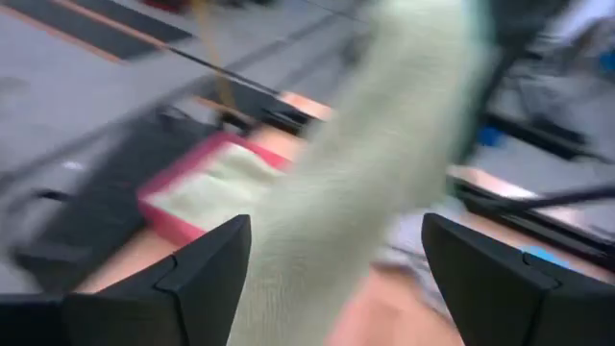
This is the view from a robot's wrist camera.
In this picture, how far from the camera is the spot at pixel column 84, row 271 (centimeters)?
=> approximately 33.9 centimeters
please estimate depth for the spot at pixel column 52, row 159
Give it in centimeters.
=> approximately 153.2 centimeters
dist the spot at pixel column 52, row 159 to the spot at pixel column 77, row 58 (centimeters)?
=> approximately 112.5 centimeters
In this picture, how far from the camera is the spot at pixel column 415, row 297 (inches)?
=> approximately 17.0 inches
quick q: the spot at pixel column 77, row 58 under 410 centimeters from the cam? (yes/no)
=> yes
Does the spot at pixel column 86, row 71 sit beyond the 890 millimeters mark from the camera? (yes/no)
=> yes
